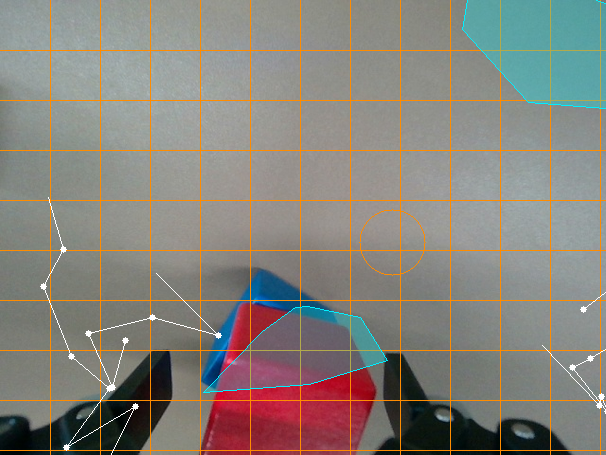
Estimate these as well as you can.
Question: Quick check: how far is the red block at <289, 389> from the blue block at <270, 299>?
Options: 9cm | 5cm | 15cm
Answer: 5cm

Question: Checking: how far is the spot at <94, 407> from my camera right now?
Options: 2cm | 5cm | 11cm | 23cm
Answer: 11cm

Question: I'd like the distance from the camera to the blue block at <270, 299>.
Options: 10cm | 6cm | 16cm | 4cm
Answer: 16cm

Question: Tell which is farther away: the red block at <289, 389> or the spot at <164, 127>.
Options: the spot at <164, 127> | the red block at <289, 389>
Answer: the spot at <164, 127>

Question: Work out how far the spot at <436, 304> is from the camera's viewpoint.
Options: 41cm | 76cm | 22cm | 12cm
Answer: 22cm

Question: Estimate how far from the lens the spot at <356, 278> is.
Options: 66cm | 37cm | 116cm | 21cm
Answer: 21cm

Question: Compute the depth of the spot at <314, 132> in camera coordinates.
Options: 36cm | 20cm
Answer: 20cm

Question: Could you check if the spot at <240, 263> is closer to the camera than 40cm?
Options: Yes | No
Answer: Yes

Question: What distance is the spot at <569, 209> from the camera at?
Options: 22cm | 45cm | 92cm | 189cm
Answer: 22cm

